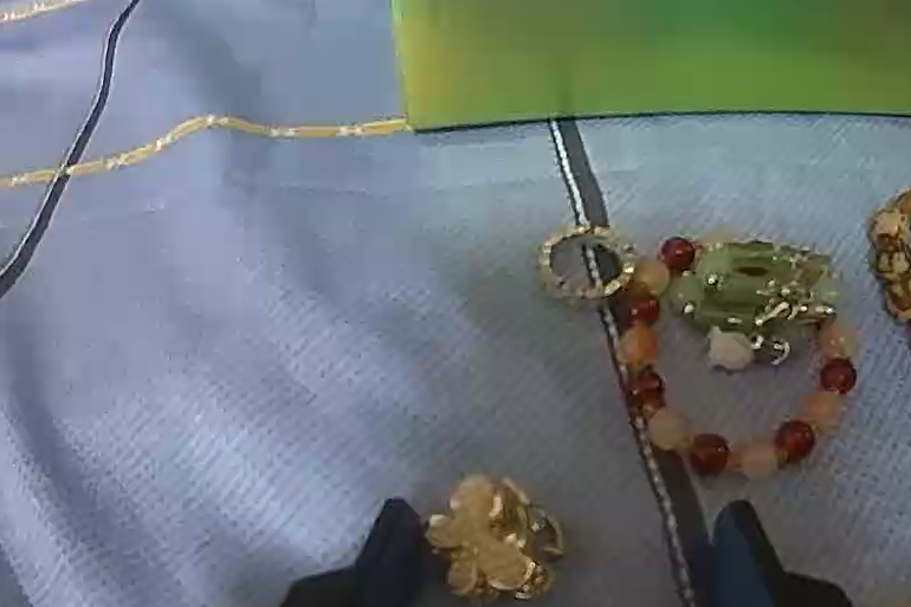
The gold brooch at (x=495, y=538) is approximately 2.2 cm in width.
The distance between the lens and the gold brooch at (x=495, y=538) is 12.0 cm.
